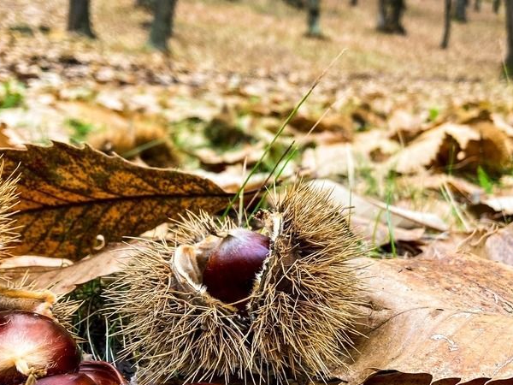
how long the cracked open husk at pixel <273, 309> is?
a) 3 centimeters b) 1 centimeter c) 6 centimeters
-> c
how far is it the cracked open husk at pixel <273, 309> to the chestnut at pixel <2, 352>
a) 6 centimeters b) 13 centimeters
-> a
